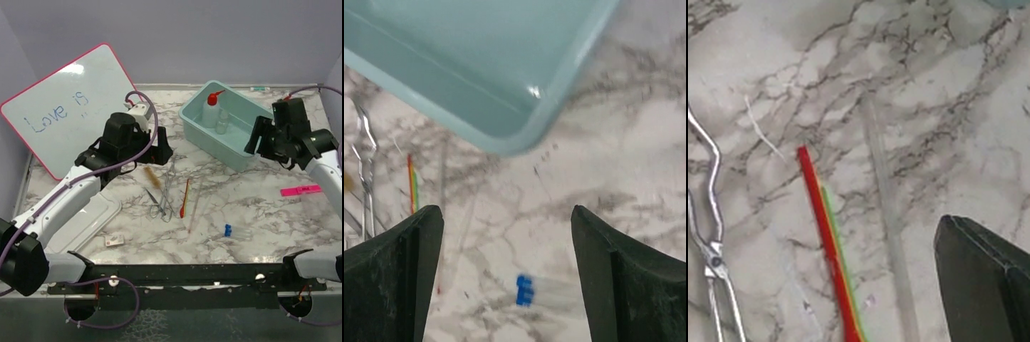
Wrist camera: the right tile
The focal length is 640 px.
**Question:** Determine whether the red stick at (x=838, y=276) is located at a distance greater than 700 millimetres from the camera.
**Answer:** No

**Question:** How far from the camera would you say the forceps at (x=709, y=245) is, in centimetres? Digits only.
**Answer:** 32.6

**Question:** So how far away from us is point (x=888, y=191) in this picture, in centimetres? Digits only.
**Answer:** 37.9

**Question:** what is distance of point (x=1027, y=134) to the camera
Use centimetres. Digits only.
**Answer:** 42.7

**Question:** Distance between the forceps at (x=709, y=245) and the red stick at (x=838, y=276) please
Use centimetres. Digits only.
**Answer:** 7.5

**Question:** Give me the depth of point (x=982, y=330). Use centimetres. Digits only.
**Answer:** 12.2

